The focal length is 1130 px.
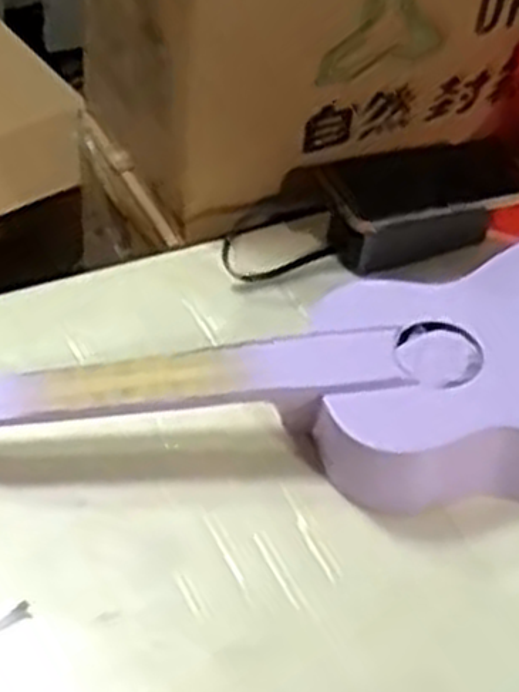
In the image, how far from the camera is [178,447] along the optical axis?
740mm

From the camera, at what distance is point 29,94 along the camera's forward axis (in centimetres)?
119.2

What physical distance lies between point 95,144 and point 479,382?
457 millimetres

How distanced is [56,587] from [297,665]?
149 millimetres

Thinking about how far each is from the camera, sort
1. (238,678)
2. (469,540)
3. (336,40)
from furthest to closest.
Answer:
(336,40) → (469,540) → (238,678)

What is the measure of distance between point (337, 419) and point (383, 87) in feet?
1.04

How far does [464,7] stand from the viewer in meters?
0.87

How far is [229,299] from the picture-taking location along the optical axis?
33.61 inches

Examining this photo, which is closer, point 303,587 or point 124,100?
point 303,587

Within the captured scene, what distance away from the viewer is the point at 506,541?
71.2 cm

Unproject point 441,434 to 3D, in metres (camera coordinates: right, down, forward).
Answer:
(0.112, 0.055, 0.693)

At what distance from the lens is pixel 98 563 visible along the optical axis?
0.68m

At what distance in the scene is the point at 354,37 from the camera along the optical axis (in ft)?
2.75

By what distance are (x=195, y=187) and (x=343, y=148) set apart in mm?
128

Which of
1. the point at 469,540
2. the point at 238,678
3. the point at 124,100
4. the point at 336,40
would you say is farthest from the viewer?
the point at 124,100

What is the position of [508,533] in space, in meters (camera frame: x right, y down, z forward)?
(0.159, 0.120, 0.717)

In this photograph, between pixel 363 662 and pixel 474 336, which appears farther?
pixel 474 336

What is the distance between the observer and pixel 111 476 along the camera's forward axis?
72.5 centimetres

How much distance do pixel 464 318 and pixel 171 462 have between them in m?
0.22

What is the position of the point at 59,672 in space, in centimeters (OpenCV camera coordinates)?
(-11.1, 18.2, 63.6)

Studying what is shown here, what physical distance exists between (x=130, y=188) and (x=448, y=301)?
0.34 metres

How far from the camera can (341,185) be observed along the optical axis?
3.048ft

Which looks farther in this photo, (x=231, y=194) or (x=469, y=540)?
(x=231, y=194)
